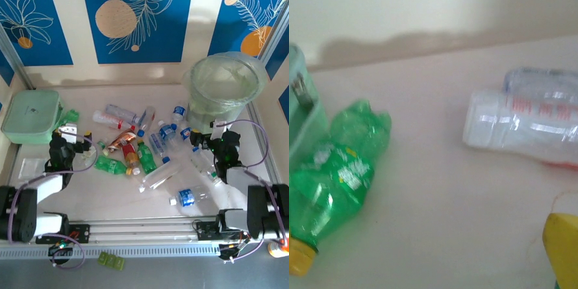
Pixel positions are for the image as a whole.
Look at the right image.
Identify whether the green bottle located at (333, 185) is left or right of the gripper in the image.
left
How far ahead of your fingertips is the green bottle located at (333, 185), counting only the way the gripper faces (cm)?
8.7cm
